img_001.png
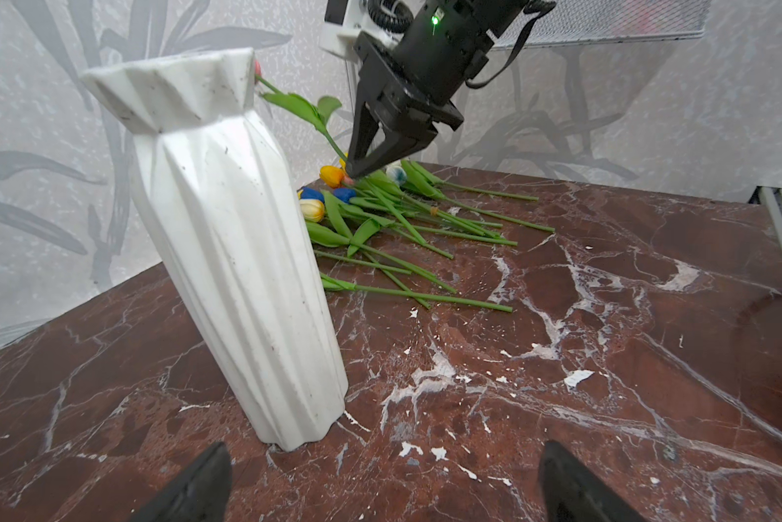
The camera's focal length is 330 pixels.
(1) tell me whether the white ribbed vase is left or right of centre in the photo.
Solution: left
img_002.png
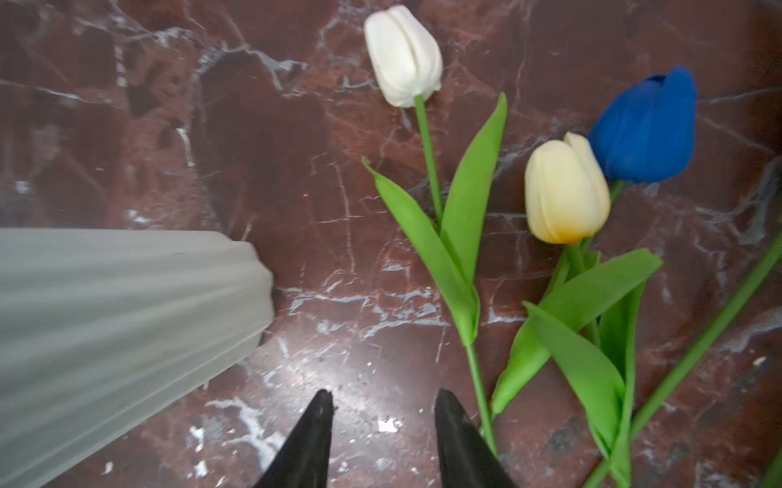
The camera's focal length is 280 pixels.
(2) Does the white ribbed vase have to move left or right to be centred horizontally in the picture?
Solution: right
